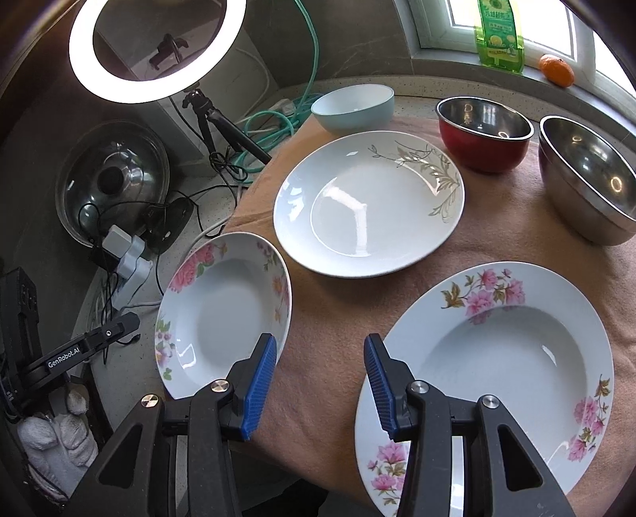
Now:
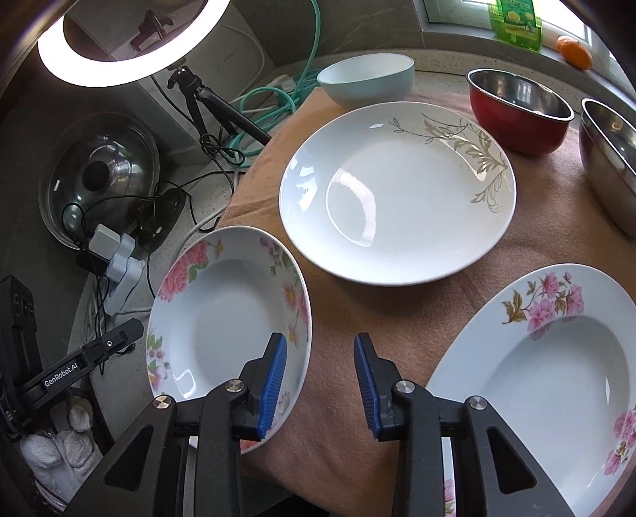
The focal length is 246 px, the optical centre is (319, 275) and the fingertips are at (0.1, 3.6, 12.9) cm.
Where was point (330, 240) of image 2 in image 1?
[311, 245]
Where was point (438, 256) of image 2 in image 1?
[394, 257]
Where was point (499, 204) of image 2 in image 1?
[450, 215]
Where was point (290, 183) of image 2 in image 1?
[282, 200]
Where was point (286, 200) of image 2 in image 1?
[278, 213]
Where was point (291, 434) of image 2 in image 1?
[273, 401]
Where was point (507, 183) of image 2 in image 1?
[458, 198]
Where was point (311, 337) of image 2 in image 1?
[290, 316]
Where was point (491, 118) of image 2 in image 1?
[455, 142]
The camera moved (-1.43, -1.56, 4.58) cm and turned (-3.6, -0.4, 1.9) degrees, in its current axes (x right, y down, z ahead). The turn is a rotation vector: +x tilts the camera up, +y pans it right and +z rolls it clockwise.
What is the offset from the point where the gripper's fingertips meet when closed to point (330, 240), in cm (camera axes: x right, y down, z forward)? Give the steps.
In image 1: (311, 245)
Lens distortion: small
Corrected for the turn = (311, 245) rotated by (3.6, 0.4, -1.9) degrees = (311, 229)
Disparity in x = 311 - 330 = -19 px
Pixels from centre = 311 - 319 = -8 px
Depth = (focal length · move right - pixels from centre · move ahead) / disparity = (246 · (-1.43) - (-8) · 4.58) / (-19) = (-351.78 - (-36.64)) / (-19) = -315.14 / (-19) = 16.6 cm
Right of the camera = (x - centre x) · depth / focal length = (330 - 319) · 16.6 / 246 = 0.7 cm
Down from the camera = (y - centre y) · depth / focal length = (240 - 275) · 16.6 / 246 = -2.4 cm
From the fingertips = (right, down, depth) - fingertips = (0.7, -2.4, 16.6) - (0.1, 3.6, 12.9) = (0.6, -6.0, 3.7) cm
Between the fingers? no
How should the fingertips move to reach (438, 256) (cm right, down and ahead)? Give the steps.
In image 1: (394, 257)
Lens distortion: too large to triangulate
Depth ≈ 13.8 cm
Right of the camera ≈ 7.3 cm
Down from the camera ≈ -1.2 cm
From the fingertips = (right, down, depth) - fingertips = (7.3, -1.2, 13.8) - (0.1, 3.6, 12.9) = (7.2, -4.8, 0.9) cm
Between the fingers? no
